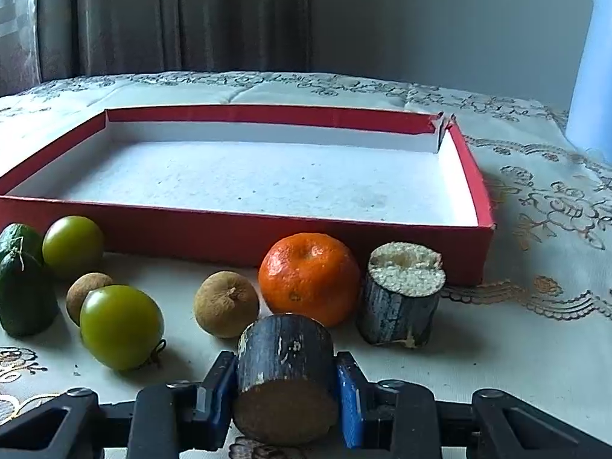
To place the dark cut sugarcane stub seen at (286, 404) at the red cardboard tray seen at (206, 180), would a person move it down or up in the picture?
[A] up [B] down

A

The red cardboard tray seen at (206, 180) is staying where it is; to get the dark cut sugarcane stub there, must it go farther from the camera or closer to it?
[A] farther [B] closer

A

Move the red cardboard tray seen at (206, 180), not the camera: which way, horizontally, gets it centred in the image?
[A] right [B] left

A

